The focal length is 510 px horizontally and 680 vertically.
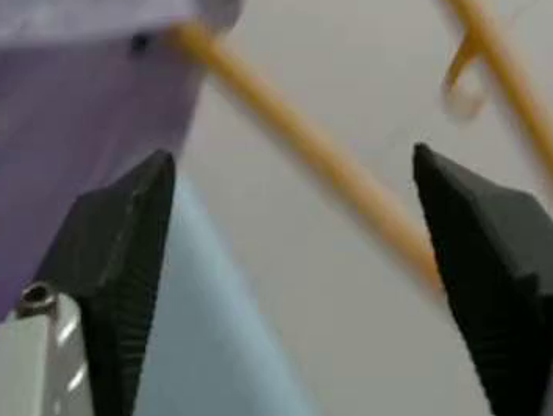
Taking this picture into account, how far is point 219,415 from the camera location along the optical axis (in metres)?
0.561

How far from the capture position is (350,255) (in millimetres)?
716

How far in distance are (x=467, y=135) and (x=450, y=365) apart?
0.784ft

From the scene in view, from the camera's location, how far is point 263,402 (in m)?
0.563

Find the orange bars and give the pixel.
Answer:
[508, 78]

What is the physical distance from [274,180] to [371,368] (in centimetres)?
24.0

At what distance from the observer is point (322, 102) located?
0.763m

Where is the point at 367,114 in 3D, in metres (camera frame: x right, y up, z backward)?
(0.132, 0.101, -0.745)

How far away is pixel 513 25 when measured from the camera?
2.436 feet

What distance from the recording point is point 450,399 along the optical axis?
2.105 feet

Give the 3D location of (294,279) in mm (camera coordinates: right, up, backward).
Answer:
(25, -74, -721)

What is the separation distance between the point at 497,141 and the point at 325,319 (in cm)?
29.8

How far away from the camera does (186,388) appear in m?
0.578

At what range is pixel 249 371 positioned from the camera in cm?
57.9

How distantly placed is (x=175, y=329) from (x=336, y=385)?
0.718 ft
